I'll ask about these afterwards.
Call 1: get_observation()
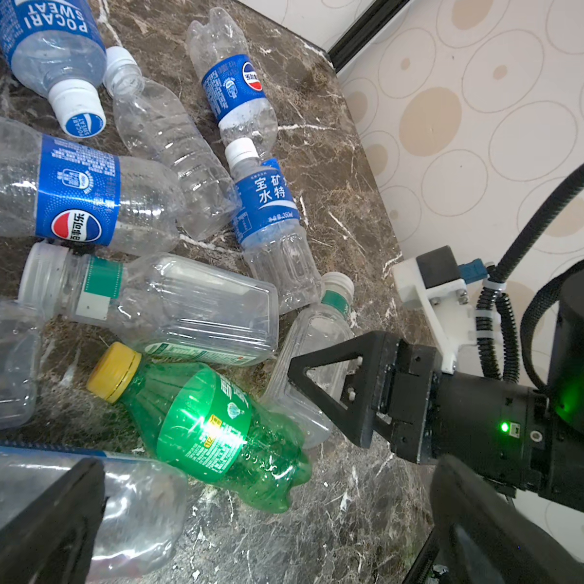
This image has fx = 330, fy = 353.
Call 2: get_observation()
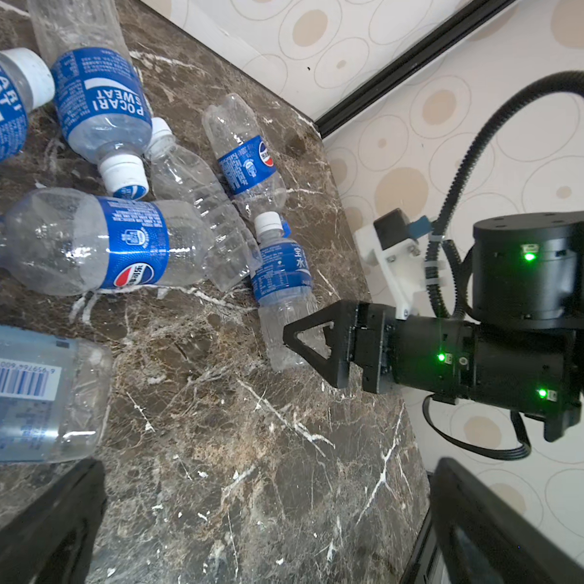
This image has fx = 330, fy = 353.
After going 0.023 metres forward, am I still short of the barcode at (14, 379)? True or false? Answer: True
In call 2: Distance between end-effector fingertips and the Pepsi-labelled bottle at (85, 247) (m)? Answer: 0.16 metres
